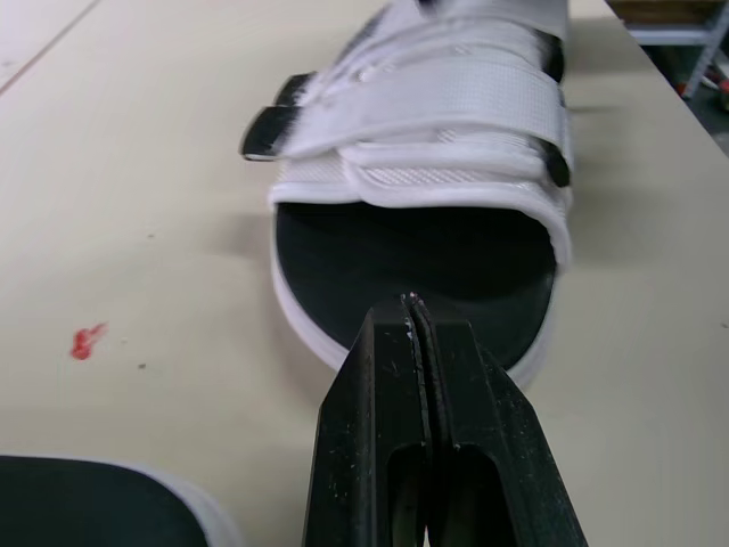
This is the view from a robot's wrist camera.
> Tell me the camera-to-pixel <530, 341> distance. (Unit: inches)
4.4
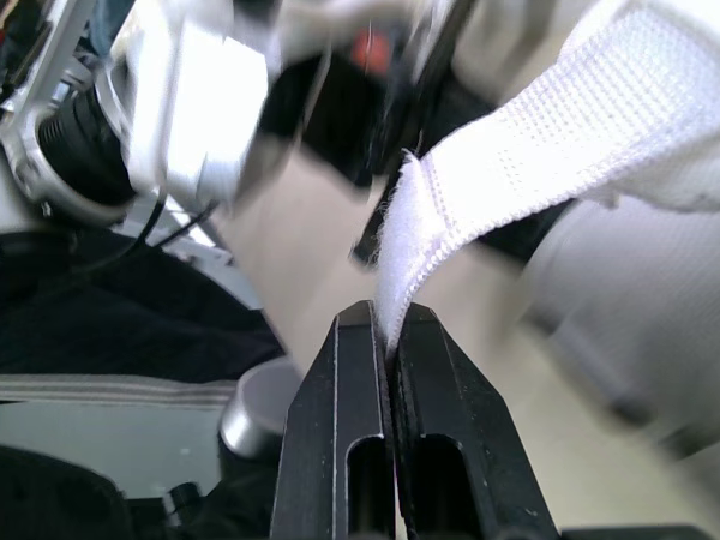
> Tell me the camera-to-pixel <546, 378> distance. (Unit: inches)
7.0
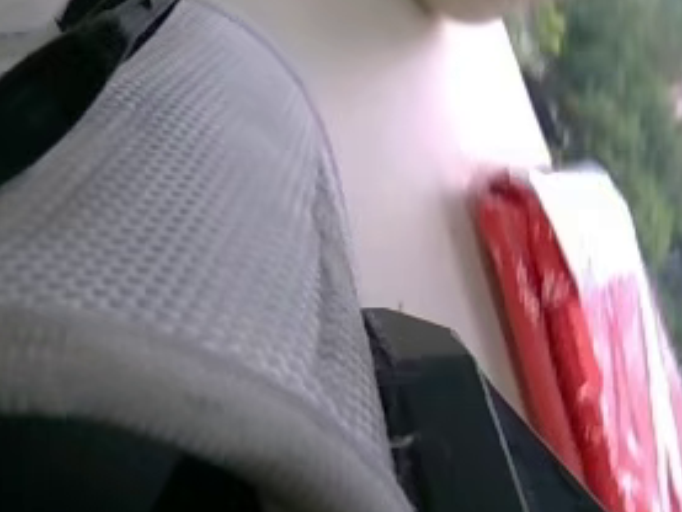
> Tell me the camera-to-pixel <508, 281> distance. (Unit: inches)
15.5
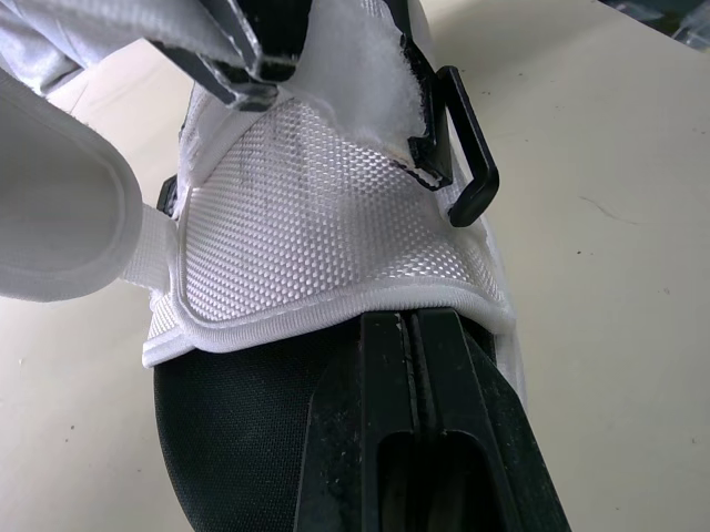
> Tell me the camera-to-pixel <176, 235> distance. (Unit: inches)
4.8
